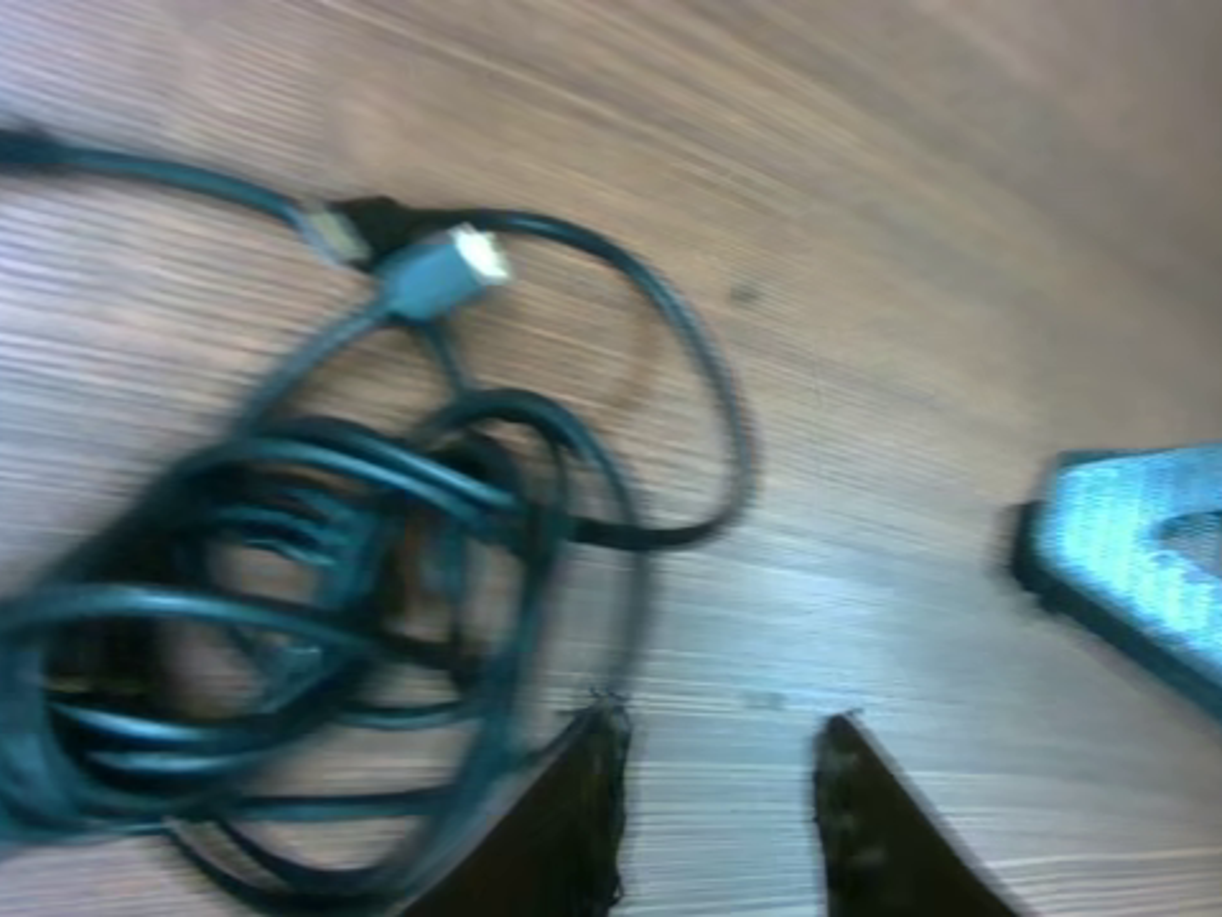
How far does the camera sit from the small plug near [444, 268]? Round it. approximately 19 centimeters
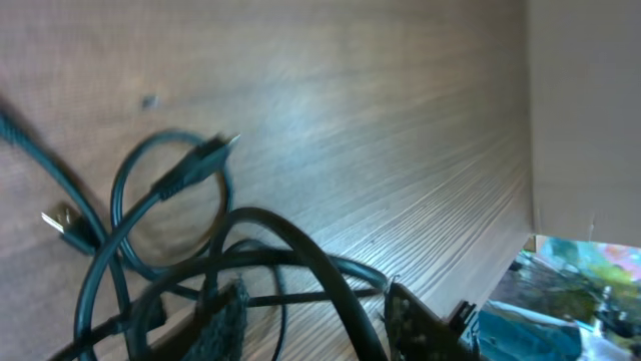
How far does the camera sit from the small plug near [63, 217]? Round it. approximately 18 centimeters
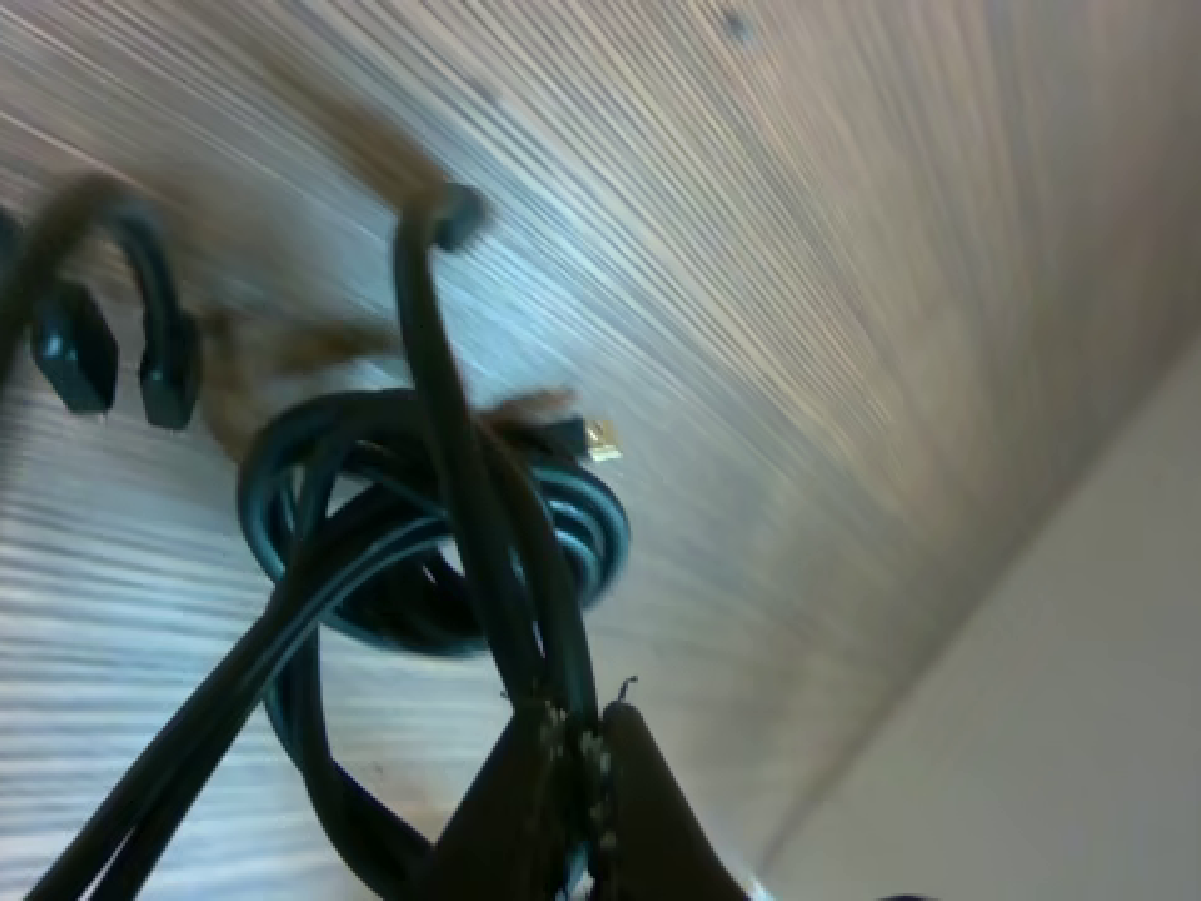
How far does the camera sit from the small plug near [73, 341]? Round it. approximately 15 centimeters
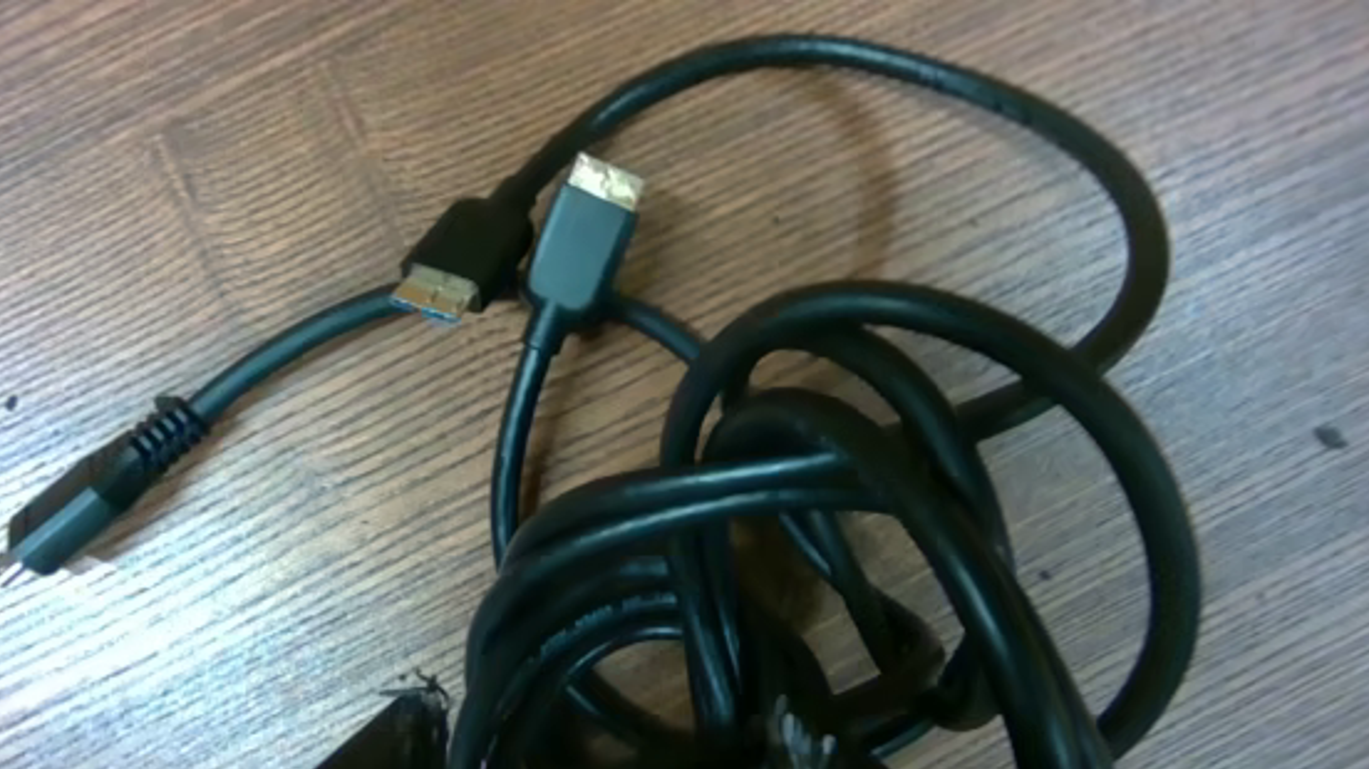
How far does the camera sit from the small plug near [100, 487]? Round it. approximately 14 centimeters
